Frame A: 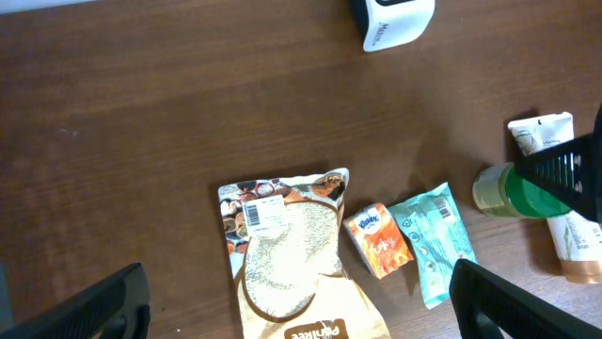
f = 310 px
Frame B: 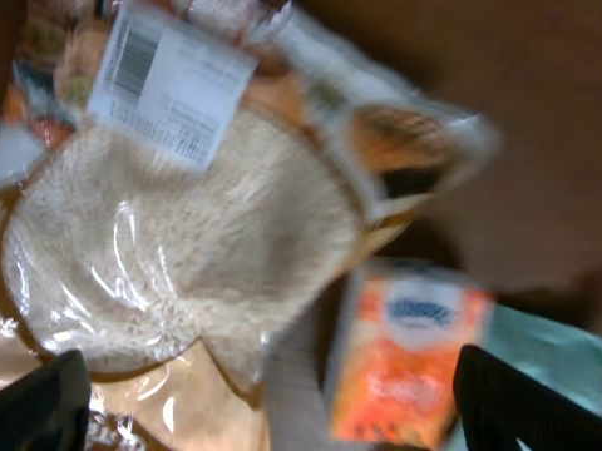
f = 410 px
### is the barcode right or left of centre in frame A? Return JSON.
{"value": "right"}

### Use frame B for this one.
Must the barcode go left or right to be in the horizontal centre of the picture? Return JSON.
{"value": "right"}

